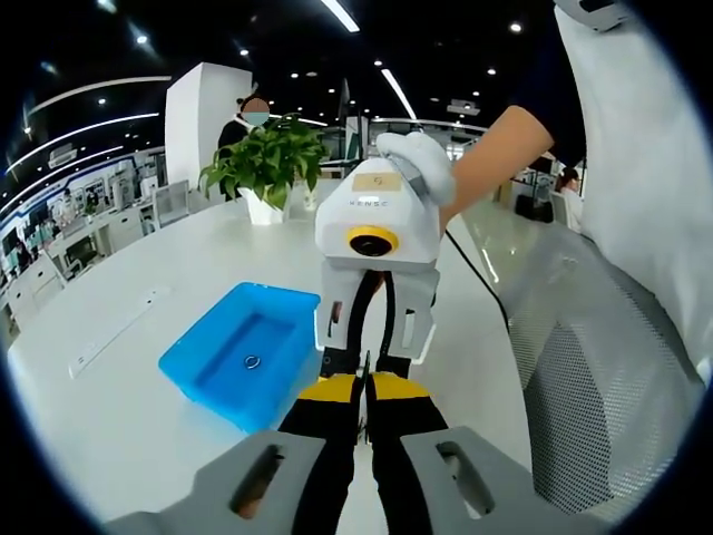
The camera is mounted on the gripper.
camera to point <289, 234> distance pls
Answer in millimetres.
Roughly 605 millimetres.
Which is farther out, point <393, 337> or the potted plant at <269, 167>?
The potted plant at <269, 167> is deeper.
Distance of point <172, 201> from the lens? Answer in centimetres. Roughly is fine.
About 179 centimetres from the camera.
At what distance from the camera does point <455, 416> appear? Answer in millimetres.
Estimated at 177 millimetres.
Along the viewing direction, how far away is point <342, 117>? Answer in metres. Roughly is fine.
It's roughly 1.59 metres from the lens.
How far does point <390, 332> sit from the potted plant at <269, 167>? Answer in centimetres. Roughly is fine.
57 centimetres
